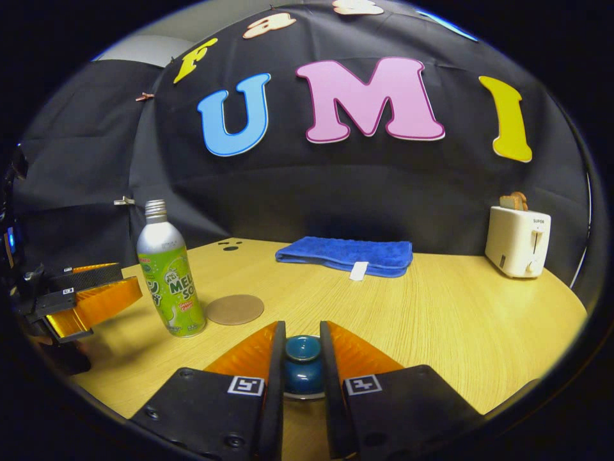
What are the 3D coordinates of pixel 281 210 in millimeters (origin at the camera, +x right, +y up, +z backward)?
(-92, 84, -743)

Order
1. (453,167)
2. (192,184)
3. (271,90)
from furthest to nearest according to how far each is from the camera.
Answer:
(192,184) → (271,90) → (453,167)

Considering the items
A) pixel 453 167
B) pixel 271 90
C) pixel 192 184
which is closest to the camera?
pixel 453 167

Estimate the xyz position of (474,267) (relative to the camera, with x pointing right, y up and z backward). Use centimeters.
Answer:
(44.3, -10.5, -40.3)

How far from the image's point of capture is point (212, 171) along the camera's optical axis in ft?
2.655

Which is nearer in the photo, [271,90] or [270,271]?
[270,271]

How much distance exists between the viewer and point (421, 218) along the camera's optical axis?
1.774ft

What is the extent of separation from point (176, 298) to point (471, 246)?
28.65 inches

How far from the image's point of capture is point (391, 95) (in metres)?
0.424

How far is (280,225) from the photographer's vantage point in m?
0.773

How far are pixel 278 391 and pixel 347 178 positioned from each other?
0.609 meters

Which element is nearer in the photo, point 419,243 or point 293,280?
point 293,280

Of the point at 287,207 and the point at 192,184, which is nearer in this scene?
the point at 287,207

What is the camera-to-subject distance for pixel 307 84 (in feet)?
1.679

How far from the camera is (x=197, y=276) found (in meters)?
0.478

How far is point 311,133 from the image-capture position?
0.582 meters

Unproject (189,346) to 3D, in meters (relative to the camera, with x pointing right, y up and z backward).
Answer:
(-0.159, -0.178, -0.204)

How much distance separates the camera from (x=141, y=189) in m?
0.840

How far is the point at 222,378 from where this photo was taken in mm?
59

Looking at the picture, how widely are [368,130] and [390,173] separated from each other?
0.154 m

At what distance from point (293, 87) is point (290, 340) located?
0.752 m

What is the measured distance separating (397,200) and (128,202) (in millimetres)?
1239

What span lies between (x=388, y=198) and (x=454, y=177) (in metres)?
0.217
